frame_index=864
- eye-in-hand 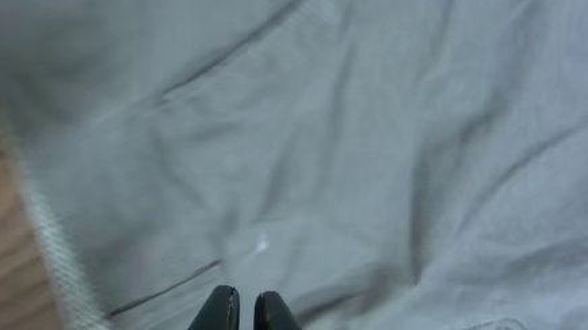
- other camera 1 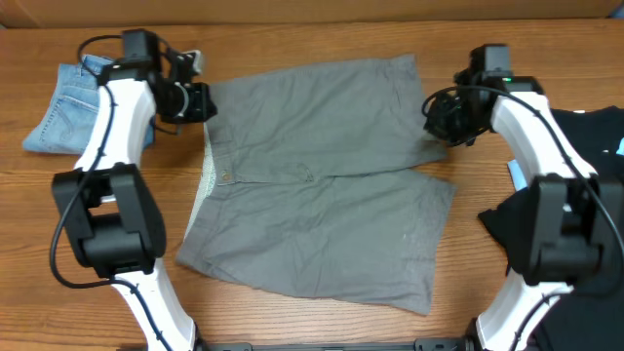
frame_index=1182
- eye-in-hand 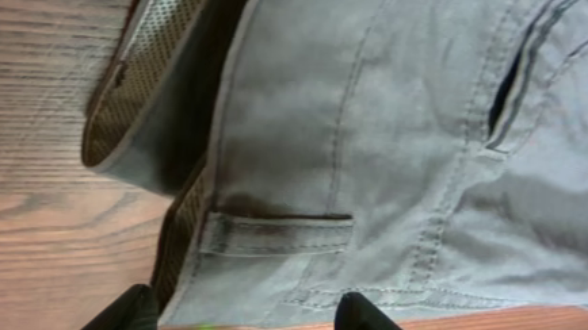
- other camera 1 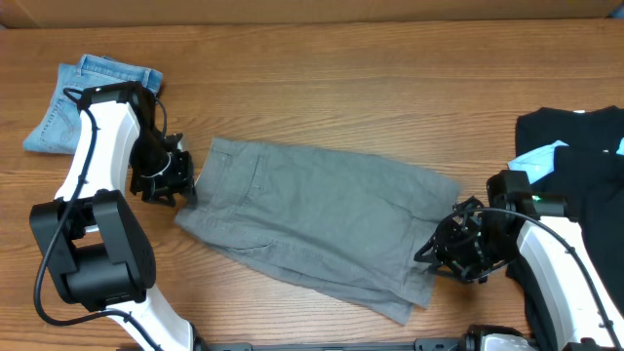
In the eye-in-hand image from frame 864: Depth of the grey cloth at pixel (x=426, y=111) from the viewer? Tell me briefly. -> Maybe 234 mm.
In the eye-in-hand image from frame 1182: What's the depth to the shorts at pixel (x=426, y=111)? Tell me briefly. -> Somewhere near 156 mm.
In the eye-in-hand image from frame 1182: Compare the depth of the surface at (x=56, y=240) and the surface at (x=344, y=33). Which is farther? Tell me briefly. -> The farther one is the surface at (x=56, y=240).
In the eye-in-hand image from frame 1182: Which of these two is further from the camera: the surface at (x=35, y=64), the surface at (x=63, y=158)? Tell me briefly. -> The surface at (x=63, y=158) sits farther back.
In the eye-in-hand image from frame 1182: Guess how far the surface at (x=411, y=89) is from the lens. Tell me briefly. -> About 149 mm.
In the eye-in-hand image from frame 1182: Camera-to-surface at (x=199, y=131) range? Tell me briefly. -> Approximately 154 mm.
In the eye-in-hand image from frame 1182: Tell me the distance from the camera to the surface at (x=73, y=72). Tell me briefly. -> 139 mm from the camera.
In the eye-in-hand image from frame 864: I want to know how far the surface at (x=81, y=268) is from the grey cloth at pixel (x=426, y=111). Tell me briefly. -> I get 179 mm.
